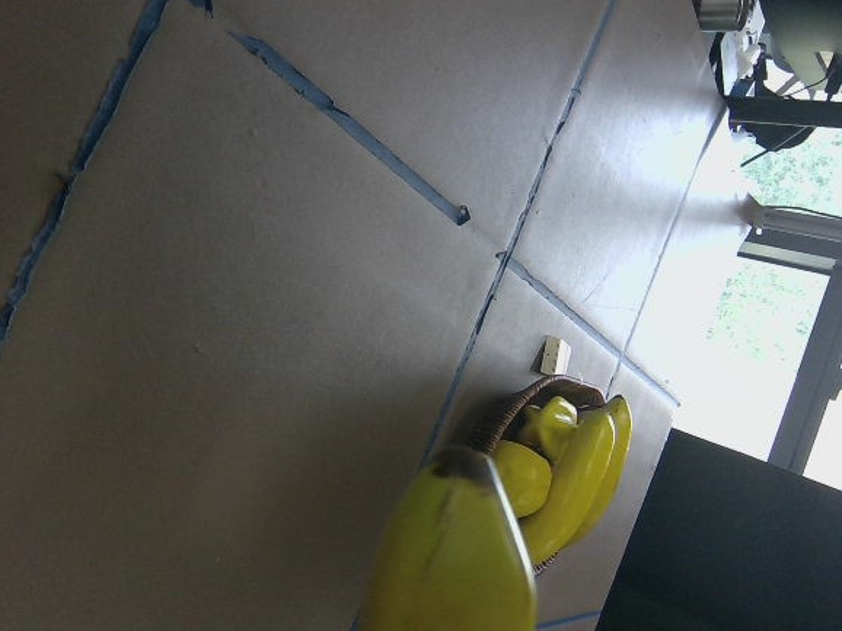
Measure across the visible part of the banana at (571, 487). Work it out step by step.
Actual size ≈ 4.5 cm
Edge pixels: (552, 476), (593, 501)
Size in the image = √((593 - 552)² + (501 - 476)²) = 48 px
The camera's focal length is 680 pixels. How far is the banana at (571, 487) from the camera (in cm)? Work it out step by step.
Depth = focal length · actual size / size in the image = 680 · 4.5 / 48 = 63.8 cm
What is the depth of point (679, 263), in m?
1.029
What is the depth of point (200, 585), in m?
0.435
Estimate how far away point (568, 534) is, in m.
0.623
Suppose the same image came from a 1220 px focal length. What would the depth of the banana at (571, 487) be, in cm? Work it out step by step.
Depth = focal length · actual size / size in the image = 1220 · 4.5 / 48 = 114.4 cm
